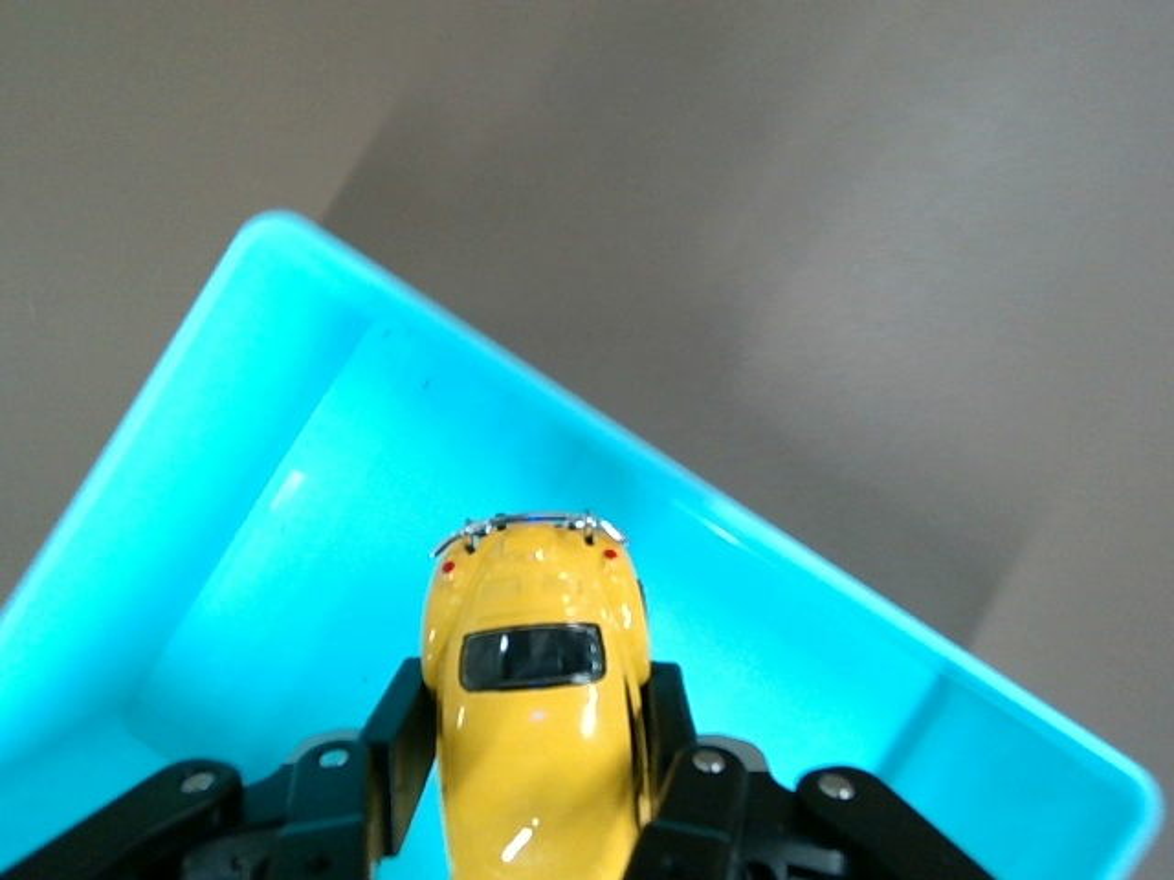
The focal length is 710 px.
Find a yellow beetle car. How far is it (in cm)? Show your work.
Position in the image: (536, 624)
Endpoints: (437, 696), (641, 696)
Span in pixels = 641 - 437 = 204 px
True span ≈ 3.8 cm
Distance from the camera = focal length * true span / span in pixels = 710 * 3.8 / 204 = 13.2 cm
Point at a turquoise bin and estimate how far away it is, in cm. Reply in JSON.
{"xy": [217, 604], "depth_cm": 30.4}
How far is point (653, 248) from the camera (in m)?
0.302
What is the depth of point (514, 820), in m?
0.123
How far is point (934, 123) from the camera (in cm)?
29.8
